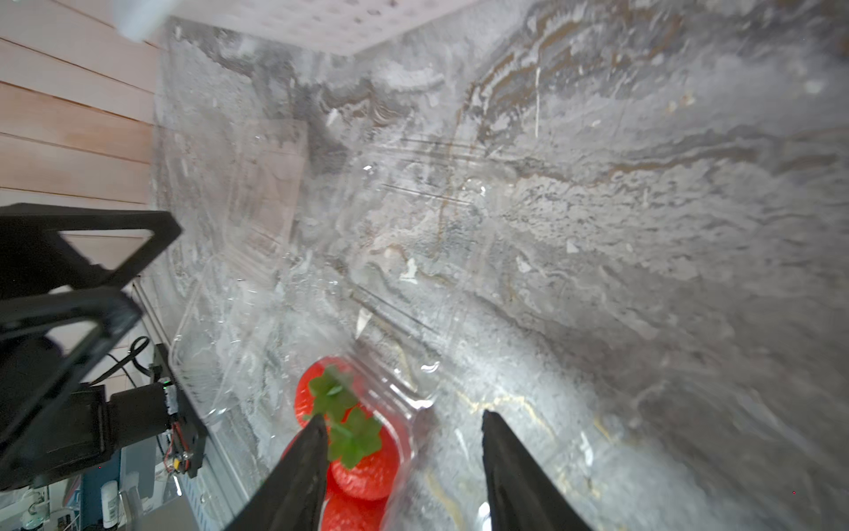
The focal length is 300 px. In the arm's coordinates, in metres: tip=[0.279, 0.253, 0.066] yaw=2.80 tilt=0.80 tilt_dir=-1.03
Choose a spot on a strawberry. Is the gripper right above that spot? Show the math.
Strawberry: pixel (349, 513)
Where the gripper would land: (484, 378)
Error right in the picture: about -0.059 m
Error up in the picture: about -0.070 m
Picture right, in the arm's axes = (cos(yaw), sin(yaw)) = (cos(2.80), sin(2.80)) = (-0.942, 0.335)
Picture up, in the arm's axes = (-sin(yaw), cos(yaw)) = (-0.335, -0.942)
Move = error right * picture right + error up * picture up = -0.059 * (-0.942, 0.335) + (-0.070) * (-0.335, -0.942) = (0.079, 0.046) m
Goal = tip + move = (0.279, 0.253) + (0.079, 0.046) = (0.358, 0.299) m
Length of the move = sqrt(0.079^2 + 0.046^2) = 0.091 m
Lined up (within 0.02 m)? 0.091 >= 0.02, so no
